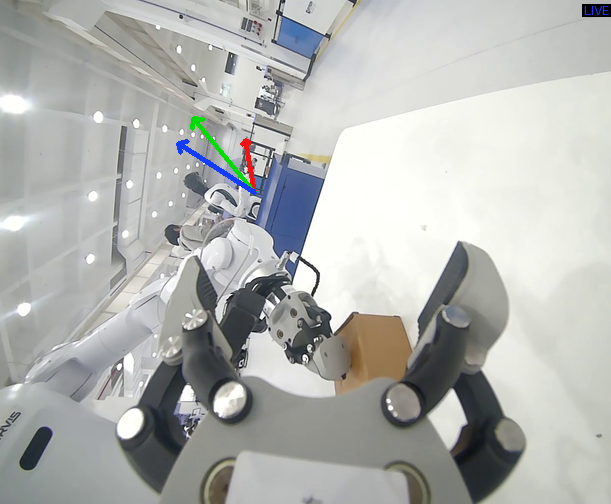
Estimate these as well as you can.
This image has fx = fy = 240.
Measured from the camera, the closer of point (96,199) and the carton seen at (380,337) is the carton seen at (380,337).
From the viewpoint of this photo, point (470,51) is 1.1 m away.
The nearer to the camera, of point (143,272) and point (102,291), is point (102,291).
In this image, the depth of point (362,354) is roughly 0.3 m.
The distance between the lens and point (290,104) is 5.8 m.
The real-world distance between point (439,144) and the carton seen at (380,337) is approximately 0.3 m.
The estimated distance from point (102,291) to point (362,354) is 6.5 m.
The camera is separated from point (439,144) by 0.3 m.
